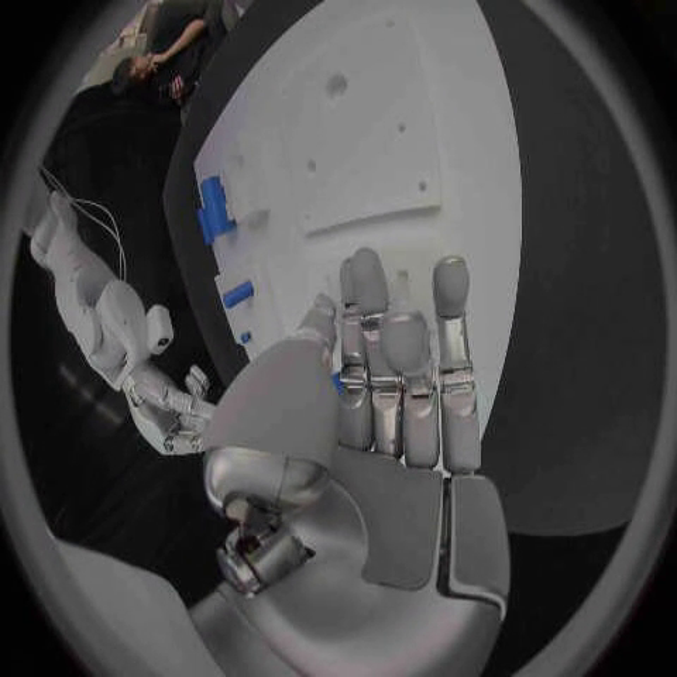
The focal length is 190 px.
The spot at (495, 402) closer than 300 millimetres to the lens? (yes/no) yes
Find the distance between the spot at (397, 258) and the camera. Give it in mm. 133 millimetres
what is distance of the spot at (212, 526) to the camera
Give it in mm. 480 millimetres
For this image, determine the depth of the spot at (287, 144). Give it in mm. 133 millimetres
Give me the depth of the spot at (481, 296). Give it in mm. 114 millimetres
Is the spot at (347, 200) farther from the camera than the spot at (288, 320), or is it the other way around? the spot at (288, 320)
